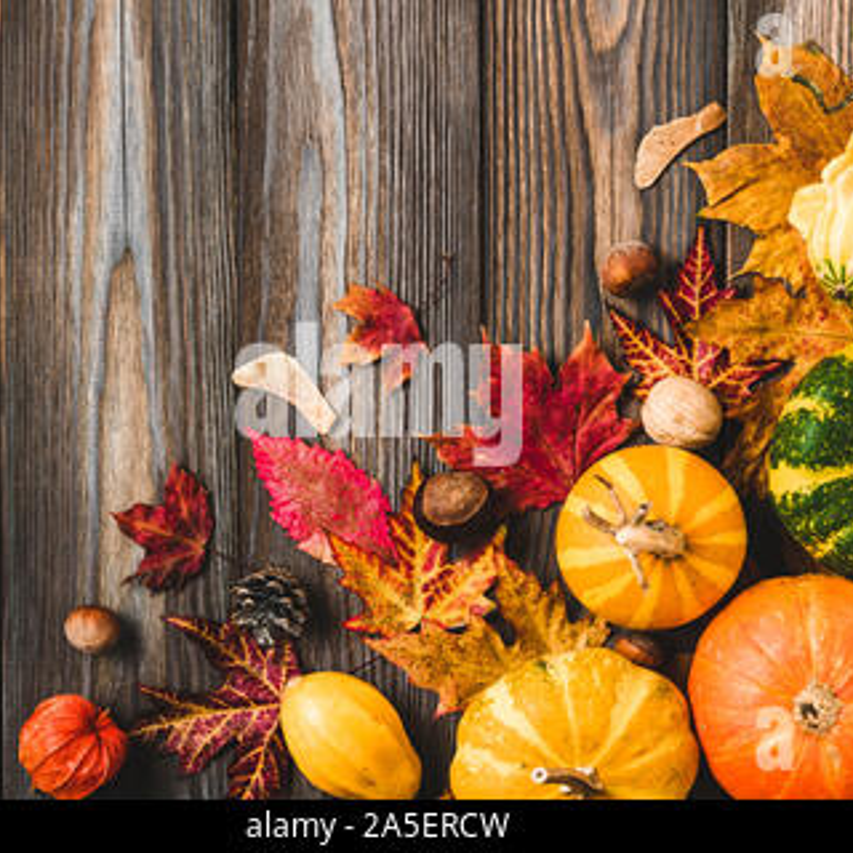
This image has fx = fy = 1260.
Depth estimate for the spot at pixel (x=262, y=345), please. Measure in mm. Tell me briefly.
Roughly 551 millimeters from the viewpoint.
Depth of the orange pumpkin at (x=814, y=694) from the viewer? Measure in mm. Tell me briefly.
463 millimeters or so.
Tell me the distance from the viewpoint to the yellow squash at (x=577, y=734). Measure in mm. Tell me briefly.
Looks like 474 millimeters.
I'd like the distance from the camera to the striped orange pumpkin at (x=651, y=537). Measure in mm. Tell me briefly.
Around 465 millimeters.
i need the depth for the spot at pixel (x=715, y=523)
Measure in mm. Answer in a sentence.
The camera is 484 millimeters from the spot at pixel (x=715, y=523).
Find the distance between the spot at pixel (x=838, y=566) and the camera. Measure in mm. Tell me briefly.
About 488 millimeters from the camera.
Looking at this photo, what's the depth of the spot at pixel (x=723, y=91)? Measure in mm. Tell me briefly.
About 528 millimeters from the camera.
